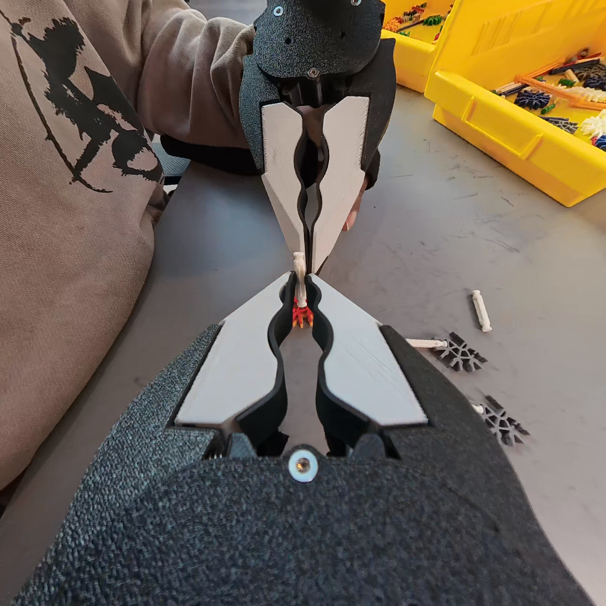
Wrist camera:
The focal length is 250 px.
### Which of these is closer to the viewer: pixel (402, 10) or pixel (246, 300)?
The nearer one is pixel (246, 300).

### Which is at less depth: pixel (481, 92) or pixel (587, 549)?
That would be pixel (587, 549).

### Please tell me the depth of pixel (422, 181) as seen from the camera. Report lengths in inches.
Approximately 10.6 inches.

